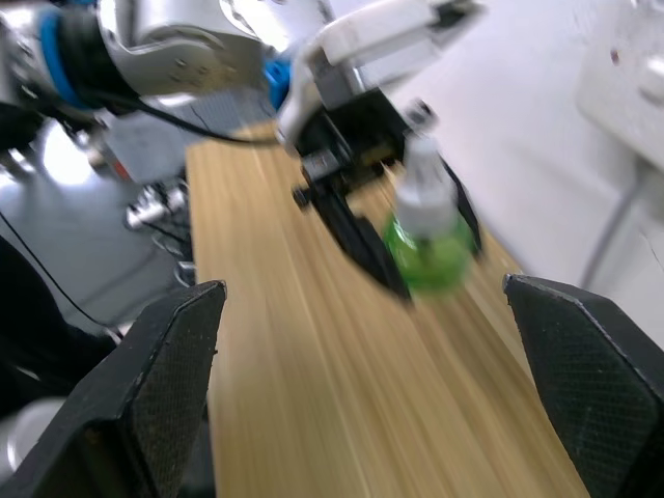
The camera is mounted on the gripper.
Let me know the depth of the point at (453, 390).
Maybe 296 mm.

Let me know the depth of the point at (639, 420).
Maybe 60 mm.

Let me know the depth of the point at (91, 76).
Maybe 245 mm.

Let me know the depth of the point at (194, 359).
Maybe 80 mm.

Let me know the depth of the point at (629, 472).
Maybe 62 mm.

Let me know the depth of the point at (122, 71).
Maybe 241 mm.

